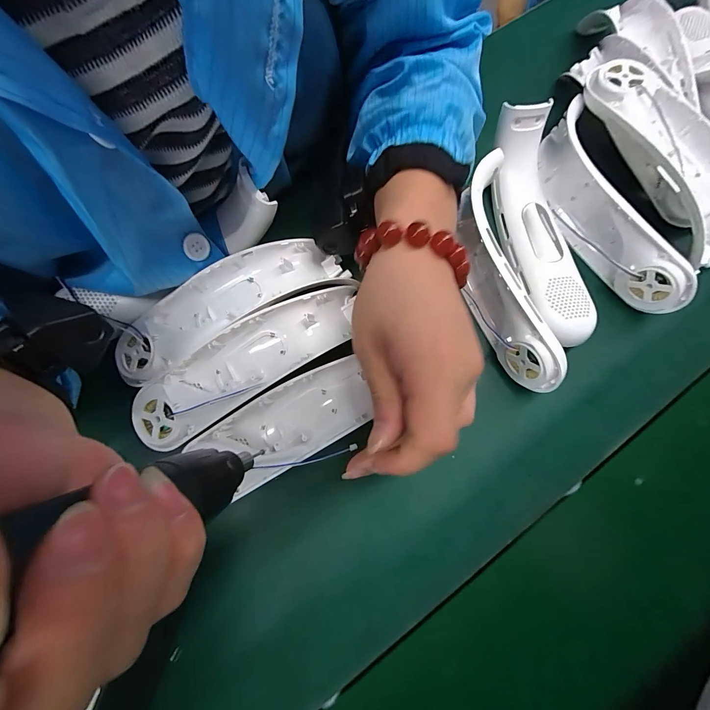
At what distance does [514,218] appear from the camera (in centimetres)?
30.5

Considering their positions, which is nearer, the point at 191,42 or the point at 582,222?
the point at 191,42

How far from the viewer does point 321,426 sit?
24.6cm

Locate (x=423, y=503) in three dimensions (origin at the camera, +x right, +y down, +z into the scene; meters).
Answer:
(0.053, 0.116, 0.267)

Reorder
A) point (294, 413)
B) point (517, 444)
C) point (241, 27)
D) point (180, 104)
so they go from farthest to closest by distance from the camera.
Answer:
point (517, 444) > point (294, 413) > point (180, 104) > point (241, 27)

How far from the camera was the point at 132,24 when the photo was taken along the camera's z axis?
5.81 inches

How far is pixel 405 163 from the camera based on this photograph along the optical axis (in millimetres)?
224

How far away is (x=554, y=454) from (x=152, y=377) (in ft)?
1.048

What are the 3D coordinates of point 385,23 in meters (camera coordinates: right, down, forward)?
(0.019, -0.211, 0.218)

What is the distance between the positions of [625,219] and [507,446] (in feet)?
0.666

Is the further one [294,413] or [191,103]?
[294,413]

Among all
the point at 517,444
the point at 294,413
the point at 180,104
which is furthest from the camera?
the point at 517,444

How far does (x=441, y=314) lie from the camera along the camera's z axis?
0.187 metres

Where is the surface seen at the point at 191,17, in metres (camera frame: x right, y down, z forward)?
(-0.057, -0.118, 0.120)

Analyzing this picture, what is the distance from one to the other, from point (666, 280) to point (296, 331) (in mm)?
290

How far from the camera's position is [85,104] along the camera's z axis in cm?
14.6

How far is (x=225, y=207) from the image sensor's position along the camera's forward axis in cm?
27.5

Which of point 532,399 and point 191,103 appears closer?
point 191,103

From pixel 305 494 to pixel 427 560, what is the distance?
10.6 cm

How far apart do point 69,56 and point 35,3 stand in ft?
0.053

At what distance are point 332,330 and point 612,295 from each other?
25.3cm

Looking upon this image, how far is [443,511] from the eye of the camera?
265 millimetres

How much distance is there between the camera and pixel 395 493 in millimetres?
272
